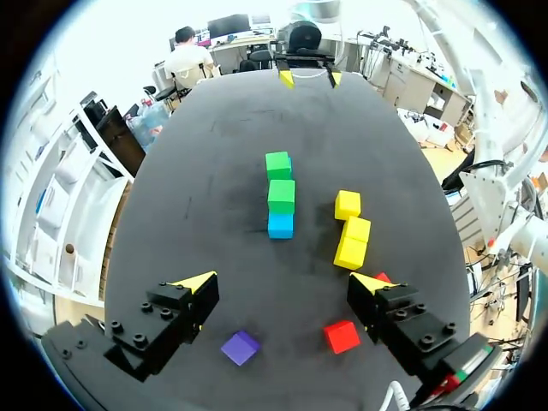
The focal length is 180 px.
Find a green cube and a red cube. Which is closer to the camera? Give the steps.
Green cube: pixel (282, 188), depth ≈ 20.8 cm
Red cube: pixel (341, 334), depth ≈ 15.3 cm
Comparison: 15.3 < 20.8
Closer to the camera: red cube
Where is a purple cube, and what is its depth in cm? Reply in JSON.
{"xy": [241, 347], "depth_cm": 14.9}
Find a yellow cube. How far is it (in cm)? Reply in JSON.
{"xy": [348, 201], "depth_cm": 23.0}
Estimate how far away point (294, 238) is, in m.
0.240
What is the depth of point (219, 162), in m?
0.314
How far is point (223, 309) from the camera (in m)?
0.195
